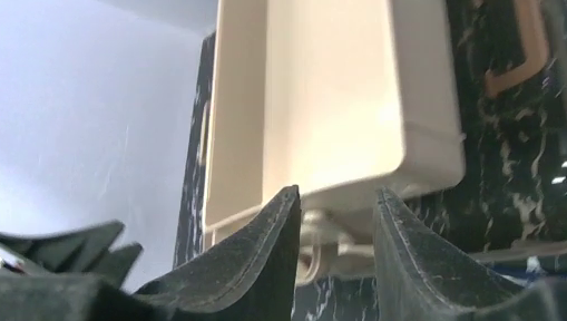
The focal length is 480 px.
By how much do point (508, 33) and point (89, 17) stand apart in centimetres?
77.5

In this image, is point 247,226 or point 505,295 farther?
point 247,226

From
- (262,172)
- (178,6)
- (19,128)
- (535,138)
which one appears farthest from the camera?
(178,6)

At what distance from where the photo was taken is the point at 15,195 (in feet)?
2.758

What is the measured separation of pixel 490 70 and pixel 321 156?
227 mm

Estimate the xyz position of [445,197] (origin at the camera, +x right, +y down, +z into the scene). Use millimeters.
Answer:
(152, 35, 442)

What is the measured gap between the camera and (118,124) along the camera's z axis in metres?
0.939

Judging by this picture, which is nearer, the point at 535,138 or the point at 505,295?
the point at 505,295

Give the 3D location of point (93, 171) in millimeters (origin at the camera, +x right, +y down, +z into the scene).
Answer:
(-337, 17, 909)

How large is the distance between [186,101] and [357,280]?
0.617 meters

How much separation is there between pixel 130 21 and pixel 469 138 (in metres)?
0.756

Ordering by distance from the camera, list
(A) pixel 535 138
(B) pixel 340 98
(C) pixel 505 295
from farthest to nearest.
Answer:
1. (A) pixel 535 138
2. (B) pixel 340 98
3. (C) pixel 505 295

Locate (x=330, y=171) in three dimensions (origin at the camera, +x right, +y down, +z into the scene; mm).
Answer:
(28, 6, 282)

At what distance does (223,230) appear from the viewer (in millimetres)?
301

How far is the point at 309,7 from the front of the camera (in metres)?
0.333

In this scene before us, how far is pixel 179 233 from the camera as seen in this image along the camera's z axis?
0.940 meters

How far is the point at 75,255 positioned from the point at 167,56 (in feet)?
1.885

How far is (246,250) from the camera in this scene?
0.096 metres

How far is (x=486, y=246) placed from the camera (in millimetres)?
398

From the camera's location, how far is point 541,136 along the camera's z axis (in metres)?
0.371

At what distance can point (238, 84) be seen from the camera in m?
0.349

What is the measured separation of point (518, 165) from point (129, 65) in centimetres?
77.7

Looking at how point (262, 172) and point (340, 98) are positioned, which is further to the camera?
point (262, 172)
